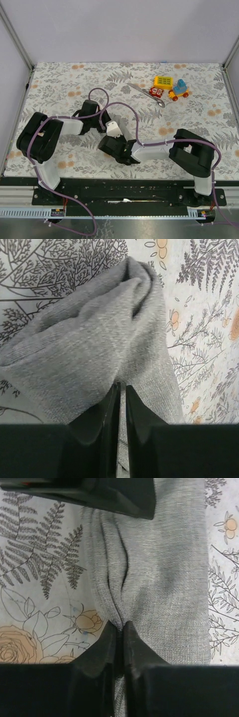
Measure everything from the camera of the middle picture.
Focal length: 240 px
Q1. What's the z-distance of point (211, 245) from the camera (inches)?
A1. roughly 7.6 inches

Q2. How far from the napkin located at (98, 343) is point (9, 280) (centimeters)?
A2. roughly 4.4 centimeters

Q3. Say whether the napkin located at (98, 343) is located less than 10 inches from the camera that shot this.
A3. yes

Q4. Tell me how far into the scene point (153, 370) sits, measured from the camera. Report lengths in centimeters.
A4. roughly 15.2 centimeters

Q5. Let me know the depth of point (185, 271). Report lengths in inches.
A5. roughly 7.1 inches

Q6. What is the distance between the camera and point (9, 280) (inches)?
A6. roughly 3.7 inches

